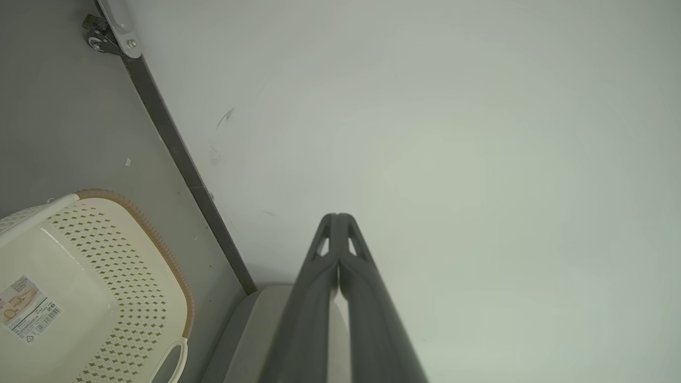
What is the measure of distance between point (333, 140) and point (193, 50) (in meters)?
0.299

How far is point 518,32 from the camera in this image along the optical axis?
36.3cm

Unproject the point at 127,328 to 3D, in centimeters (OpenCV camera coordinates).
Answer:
(-33.9, 21.8, 41.3)

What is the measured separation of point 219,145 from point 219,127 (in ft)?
0.144

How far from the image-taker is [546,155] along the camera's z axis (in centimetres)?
44.7

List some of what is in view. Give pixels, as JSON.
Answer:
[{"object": "bare wall", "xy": [482, 158]}]

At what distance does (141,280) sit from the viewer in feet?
1.370

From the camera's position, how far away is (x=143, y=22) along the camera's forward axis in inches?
17.38

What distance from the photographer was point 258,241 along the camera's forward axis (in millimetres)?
706

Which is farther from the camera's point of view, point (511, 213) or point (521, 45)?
point (511, 213)

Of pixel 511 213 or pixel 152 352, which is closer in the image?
pixel 152 352

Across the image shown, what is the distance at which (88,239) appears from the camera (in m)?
0.372

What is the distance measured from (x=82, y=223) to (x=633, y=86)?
2.689 ft

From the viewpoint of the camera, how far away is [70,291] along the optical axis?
1.283 ft

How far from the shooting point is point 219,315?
69.4cm

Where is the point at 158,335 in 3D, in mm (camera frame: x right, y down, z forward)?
(-285, 225, 410)

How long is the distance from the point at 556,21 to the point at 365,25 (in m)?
0.271

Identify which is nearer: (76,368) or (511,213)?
(76,368)
